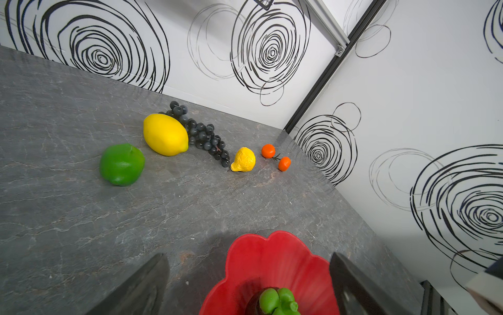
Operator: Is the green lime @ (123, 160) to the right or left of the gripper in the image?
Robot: left
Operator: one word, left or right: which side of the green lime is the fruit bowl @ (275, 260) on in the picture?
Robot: right
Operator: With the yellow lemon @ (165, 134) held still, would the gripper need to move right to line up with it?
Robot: no
